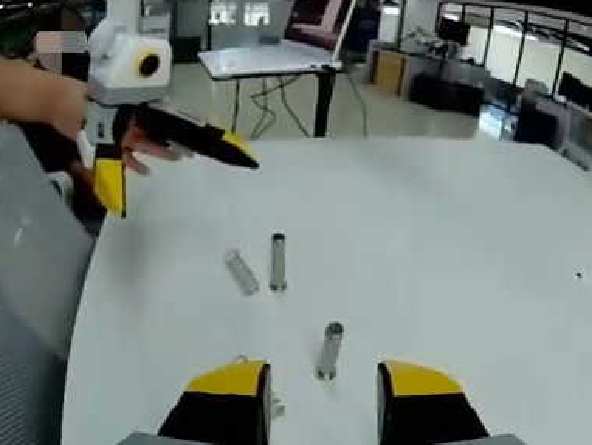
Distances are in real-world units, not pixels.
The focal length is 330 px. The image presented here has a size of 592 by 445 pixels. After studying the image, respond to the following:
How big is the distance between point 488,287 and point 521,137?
4.686 m

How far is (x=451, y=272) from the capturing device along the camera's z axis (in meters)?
0.333

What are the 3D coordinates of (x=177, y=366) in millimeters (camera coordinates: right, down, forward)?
(-92, 110, 223)

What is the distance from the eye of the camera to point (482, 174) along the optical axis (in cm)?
58.3

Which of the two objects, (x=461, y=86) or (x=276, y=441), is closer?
(x=276, y=441)

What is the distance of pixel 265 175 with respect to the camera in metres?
0.501

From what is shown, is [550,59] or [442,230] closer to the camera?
[442,230]

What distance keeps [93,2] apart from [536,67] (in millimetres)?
7329

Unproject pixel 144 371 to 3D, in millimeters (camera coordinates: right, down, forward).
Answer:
(-117, 113, 214)

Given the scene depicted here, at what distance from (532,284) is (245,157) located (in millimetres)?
360

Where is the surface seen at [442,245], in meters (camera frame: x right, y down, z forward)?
(0.179, 0.029, 0.375)

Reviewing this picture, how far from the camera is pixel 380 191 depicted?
48.3cm

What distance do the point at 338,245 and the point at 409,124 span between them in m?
3.719

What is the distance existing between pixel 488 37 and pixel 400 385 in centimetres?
612.2

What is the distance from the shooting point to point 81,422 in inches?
6.53

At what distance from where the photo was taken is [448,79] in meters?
4.436

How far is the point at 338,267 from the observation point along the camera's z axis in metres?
0.334

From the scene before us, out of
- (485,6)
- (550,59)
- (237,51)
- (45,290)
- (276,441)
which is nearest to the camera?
(276,441)

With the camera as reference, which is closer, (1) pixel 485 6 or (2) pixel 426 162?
(2) pixel 426 162

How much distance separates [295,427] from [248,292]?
135mm

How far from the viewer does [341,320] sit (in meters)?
0.275

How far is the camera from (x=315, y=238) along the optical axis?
374 mm

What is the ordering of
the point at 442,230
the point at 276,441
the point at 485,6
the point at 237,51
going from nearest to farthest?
1. the point at 276,441
2. the point at 442,230
3. the point at 237,51
4. the point at 485,6
